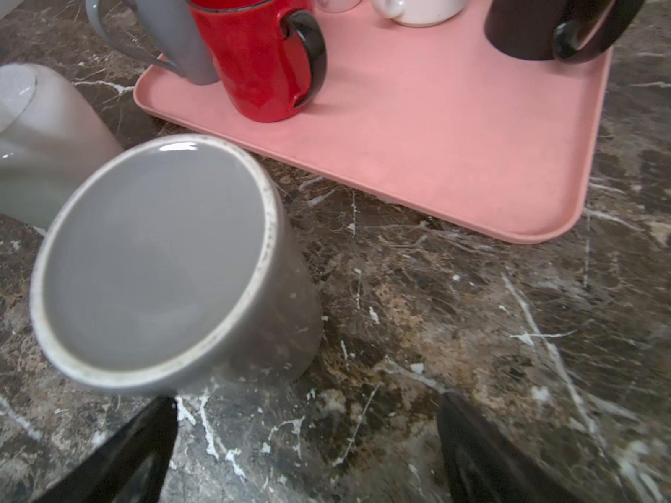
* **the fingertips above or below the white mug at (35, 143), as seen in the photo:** below
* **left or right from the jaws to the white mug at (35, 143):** left
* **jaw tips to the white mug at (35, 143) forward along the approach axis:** 10 centimetres
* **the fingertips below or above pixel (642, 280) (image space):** below
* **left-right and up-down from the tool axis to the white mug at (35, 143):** 16 centimetres to the left, 7 centimetres up
